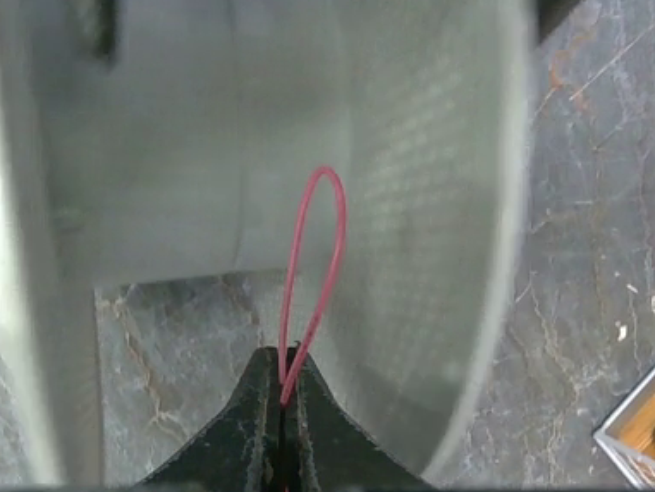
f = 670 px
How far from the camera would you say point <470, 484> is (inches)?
13.2 inches
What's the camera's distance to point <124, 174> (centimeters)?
12.6 centimeters
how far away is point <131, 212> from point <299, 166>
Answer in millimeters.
36 millimeters
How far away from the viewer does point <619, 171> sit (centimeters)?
33.5 centimeters
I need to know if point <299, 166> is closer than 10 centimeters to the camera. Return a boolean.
false
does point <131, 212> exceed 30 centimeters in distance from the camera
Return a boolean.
false
